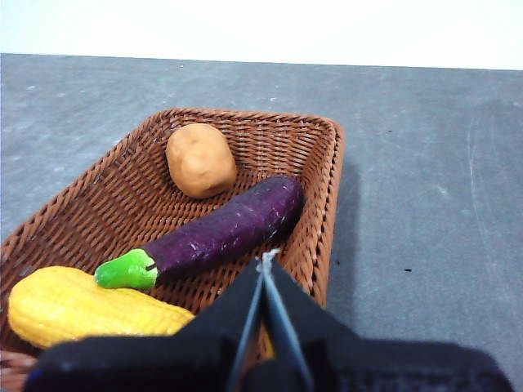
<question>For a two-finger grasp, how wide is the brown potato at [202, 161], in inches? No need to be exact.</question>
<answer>2 in</answer>
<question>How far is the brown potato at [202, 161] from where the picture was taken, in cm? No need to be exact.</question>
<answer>30 cm</answer>
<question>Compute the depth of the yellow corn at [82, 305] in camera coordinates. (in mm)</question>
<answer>190 mm</answer>
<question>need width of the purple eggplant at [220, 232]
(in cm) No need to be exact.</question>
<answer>3 cm</answer>
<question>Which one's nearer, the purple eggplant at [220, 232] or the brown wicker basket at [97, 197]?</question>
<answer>the purple eggplant</answer>
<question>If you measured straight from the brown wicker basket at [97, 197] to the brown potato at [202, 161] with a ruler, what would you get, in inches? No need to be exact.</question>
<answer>3 in</answer>
